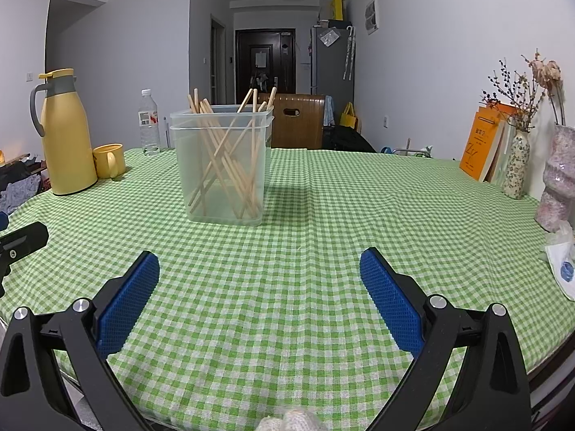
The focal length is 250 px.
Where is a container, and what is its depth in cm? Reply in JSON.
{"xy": [226, 193], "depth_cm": 37.6}
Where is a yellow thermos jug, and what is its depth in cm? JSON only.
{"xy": [62, 127], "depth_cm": 44.2}
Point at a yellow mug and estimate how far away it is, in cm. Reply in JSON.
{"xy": [109, 157], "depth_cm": 56.0}
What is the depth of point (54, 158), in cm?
45.0
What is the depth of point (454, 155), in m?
0.900
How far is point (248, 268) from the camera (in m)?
0.297
